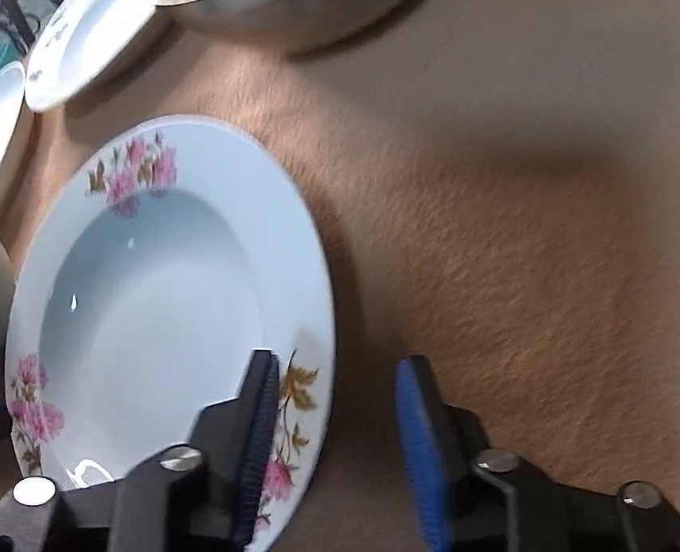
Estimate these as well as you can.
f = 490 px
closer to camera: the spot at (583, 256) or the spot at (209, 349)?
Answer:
The spot at (583, 256).
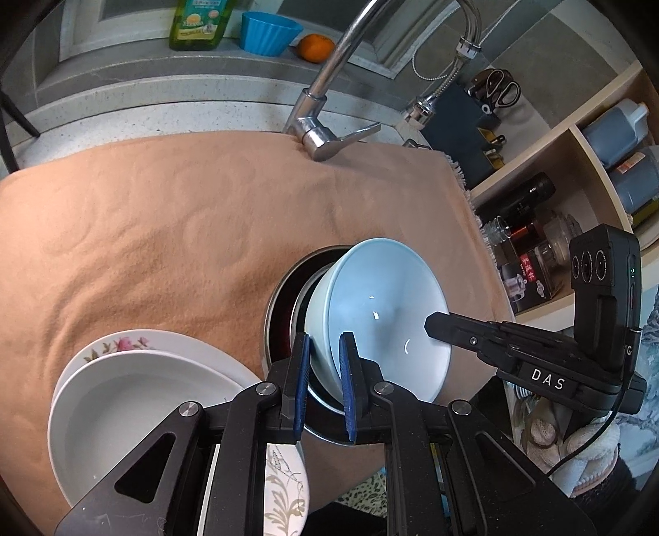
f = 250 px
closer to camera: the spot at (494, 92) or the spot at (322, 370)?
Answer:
The spot at (322, 370).
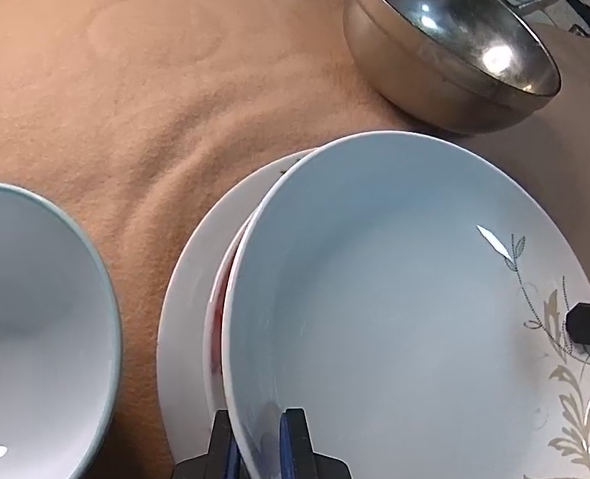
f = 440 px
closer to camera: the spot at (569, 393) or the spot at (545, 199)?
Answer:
The spot at (569, 393).
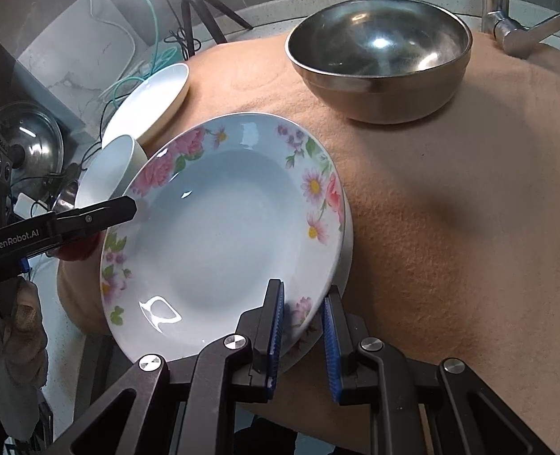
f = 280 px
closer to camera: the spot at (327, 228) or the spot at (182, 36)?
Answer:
The spot at (327, 228).
